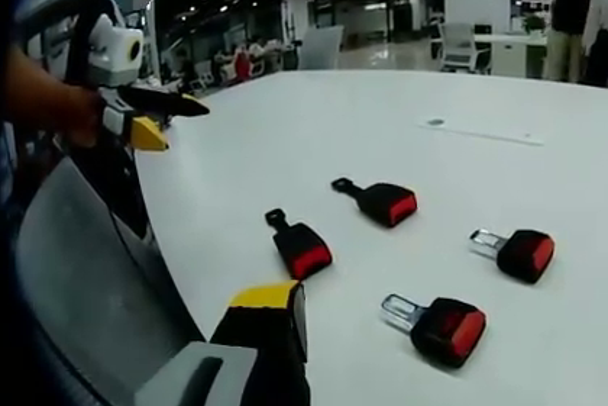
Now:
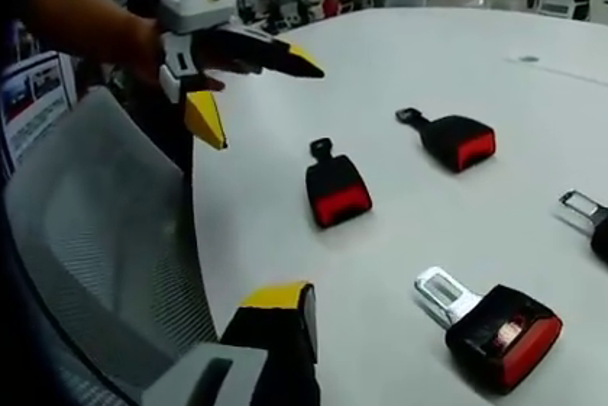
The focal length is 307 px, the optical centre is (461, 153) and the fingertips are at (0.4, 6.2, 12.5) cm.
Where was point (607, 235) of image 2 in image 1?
[507, 256]
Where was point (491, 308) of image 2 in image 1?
[436, 312]
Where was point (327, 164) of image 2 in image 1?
[288, 231]
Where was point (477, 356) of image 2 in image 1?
[435, 343]
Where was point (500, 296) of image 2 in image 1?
[440, 304]
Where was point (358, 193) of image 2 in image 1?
[321, 251]
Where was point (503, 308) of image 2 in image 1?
[444, 310]
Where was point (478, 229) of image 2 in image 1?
[414, 266]
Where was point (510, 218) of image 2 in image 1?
[435, 255]
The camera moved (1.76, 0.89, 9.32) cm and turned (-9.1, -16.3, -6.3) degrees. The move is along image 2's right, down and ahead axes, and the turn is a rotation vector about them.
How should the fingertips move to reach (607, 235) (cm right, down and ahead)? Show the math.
In image 1: (507, 256)
Lens distortion: too large to triangulate
Estimated depth ≈ 19.2 cm
Right of the camera ≈ 10.2 cm
Down from the camera ≈ 5.7 cm
Offset = (right, down, depth) − fingertips = (10.2, 5.7, 19.2) − (0.4, 6.2, 12.5) = (9.8, -0.5, 6.7) cm
Would the fingertips close on that exact spot? no
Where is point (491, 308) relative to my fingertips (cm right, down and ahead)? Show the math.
In image 1: (436, 312)
Lens distortion: too large to triangulate
Estimated depth ≈ 14.6 cm
Right of the camera ≈ 1.6 cm
Down from the camera ≈ 8.1 cm
Offset = (right, down, depth) − fingertips = (1.6, 8.1, 14.6) − (0.4, 6.2, 12.5) = (1.2, 1.9, 2.1) cm
Would the fingertips close on that exact spot? no
